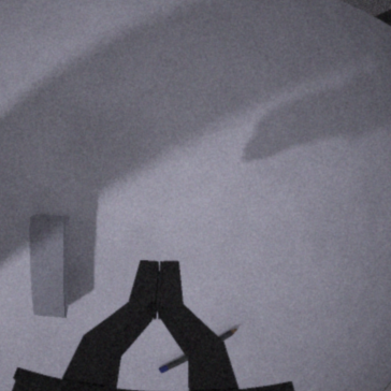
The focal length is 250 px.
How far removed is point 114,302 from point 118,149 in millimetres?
136

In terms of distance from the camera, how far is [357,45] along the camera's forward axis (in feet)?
1.083

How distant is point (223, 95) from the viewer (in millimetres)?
236

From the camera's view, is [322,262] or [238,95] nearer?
[238,95]

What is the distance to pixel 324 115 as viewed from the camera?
0.293 meters

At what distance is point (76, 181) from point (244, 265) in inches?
7.21

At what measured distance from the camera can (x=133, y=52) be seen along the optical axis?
0.657 feet

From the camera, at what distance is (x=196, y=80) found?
22.4 cm

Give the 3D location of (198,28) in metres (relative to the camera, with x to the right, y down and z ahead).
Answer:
(0.006, -0.171, 0.221)

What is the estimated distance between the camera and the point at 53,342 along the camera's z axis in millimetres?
187

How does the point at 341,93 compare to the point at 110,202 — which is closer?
the point at 110,202

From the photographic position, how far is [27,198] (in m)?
0.176

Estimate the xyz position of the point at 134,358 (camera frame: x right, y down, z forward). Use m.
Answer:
(-0.059, 0.168, 0.218)

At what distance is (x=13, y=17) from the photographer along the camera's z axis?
15.2 centimetres

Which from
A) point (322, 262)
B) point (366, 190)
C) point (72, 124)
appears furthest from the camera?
point (366, 190)

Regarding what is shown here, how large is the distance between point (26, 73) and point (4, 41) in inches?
1.82

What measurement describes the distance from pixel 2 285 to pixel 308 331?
388mm

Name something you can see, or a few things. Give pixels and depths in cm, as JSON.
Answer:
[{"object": "block", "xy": [48, 265], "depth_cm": 16.5}, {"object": "pen", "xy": [184, 360], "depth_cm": 23.1}]
